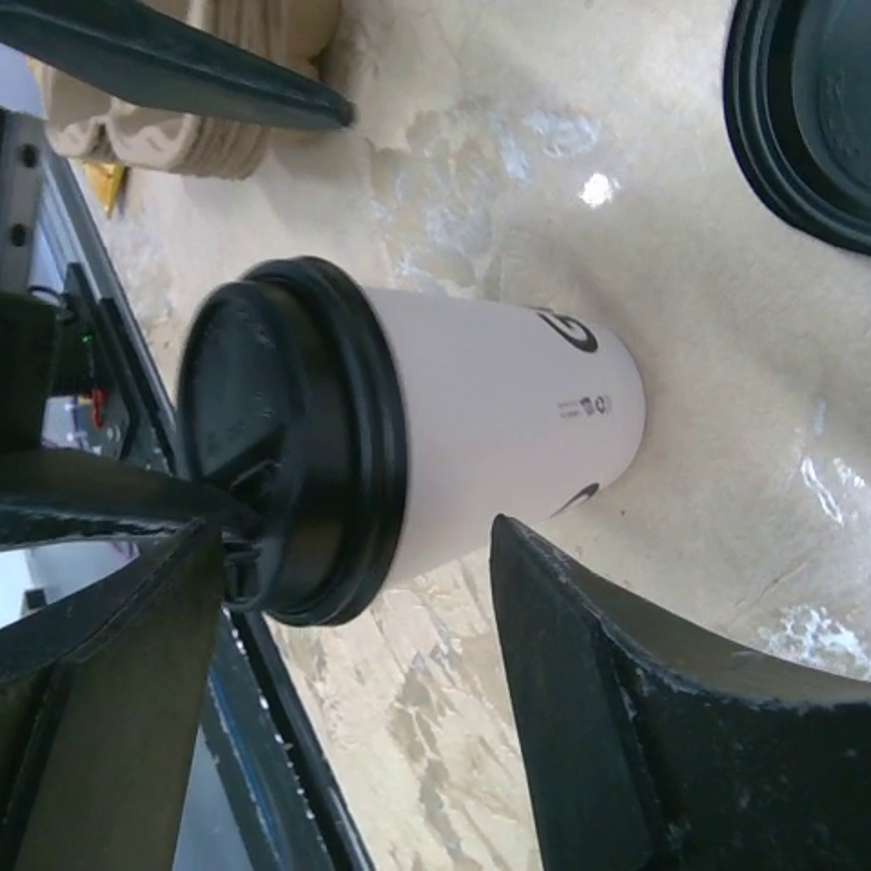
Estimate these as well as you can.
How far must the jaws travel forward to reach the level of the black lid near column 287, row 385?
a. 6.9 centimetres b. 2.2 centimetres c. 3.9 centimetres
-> b
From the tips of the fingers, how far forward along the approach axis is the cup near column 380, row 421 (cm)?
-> 1.3 centimetres
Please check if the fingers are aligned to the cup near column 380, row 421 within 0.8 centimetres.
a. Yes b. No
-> b
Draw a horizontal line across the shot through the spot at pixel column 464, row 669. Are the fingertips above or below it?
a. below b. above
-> b
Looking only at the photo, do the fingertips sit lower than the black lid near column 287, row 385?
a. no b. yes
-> b
